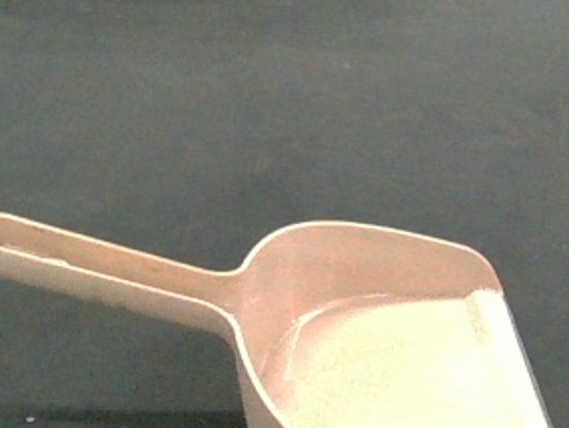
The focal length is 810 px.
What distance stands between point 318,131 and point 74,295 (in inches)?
17.39

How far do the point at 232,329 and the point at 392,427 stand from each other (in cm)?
10.5

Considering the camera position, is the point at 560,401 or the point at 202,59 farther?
the point at 202,59

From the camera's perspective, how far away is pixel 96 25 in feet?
3.389

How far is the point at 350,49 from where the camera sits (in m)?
1.013

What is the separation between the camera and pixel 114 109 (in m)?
0.786

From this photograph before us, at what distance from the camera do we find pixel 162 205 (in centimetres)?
61.2

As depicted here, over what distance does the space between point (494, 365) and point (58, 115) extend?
19.21 inches

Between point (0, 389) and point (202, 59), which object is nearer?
point (0, 389)

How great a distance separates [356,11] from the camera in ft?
3.874

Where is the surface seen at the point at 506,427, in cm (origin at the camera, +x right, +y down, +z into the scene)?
(11.1, 10.7, 40.1)

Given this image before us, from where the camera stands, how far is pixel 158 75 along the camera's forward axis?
2.889ft

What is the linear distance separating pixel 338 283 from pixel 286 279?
0.042 meters

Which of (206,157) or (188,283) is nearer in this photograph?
(188,283)

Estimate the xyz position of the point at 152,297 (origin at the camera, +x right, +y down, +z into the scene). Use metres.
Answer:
(-0.059, 0.037, 0.356)

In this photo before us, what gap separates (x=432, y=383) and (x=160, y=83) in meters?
0.531

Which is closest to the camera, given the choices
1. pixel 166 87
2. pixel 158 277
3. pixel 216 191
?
pixel 158 277

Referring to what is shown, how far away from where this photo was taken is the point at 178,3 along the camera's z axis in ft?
3.813

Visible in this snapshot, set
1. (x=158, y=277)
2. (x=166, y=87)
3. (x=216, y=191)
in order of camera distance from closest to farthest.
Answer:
(x=158, y=277) < (x=216, y=191) < (x=166, y=87)

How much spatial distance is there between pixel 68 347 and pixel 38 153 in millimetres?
283

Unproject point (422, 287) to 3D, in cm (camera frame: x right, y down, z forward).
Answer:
(8.4, 4.6, 49.8)

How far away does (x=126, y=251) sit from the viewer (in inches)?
14.66

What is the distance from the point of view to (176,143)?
28.31 inches
